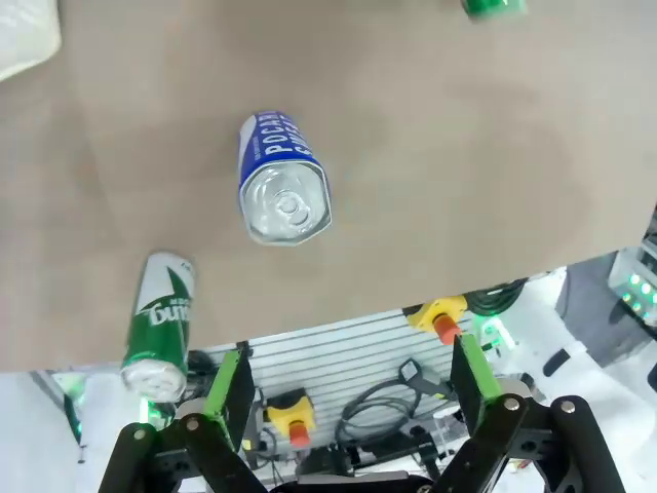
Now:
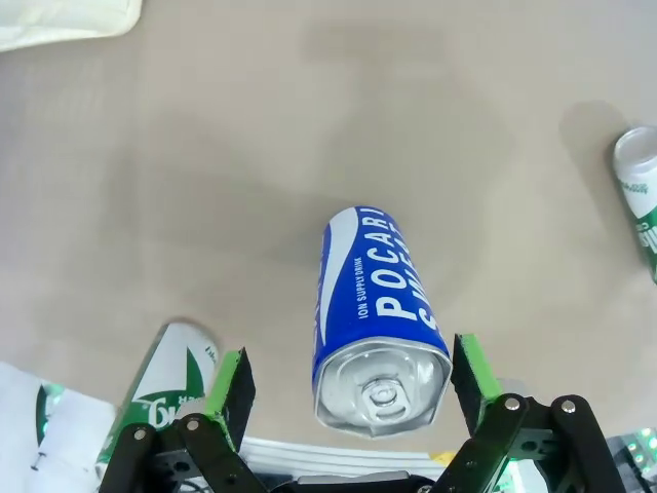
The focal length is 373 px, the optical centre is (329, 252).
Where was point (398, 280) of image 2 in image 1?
[282, 138]
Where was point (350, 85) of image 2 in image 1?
[222, 34]
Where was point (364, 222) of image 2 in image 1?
[260, 119]
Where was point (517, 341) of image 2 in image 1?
[426, 186]
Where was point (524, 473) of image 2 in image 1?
[508, 325]
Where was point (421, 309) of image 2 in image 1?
[297, 147]
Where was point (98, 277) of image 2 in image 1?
[84, 245]
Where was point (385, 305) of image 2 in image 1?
[271, 149]
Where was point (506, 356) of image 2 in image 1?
[423, 202]
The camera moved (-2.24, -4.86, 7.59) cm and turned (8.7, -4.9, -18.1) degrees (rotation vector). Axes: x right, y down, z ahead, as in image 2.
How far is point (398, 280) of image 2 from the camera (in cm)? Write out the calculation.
Same point in image 1: (282, 138)
Lens distortion: small
Corrected for the turn = (282, 138) rotated by (-8.7, 4.9, 18.1) degrees = (342, 193)
Disparity in y = 193 - 280 = -87 px
Pixels from centre = 193 - 252 = -59 px
Depth = (focal length * move down - pixels from centre * move ahead) / disparity = (373 * (-4.86) - (-59) * 7.59) / (-87) = (-1812.78 - (-447.81)) / (-87) = -1364.97 / (-87) = 15.7 cm
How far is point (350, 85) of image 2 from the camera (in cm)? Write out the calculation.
Same point in image 1: (222, 34)
Lens distortion: too large to triangulate
Estimated depth ~ 19.9 cm
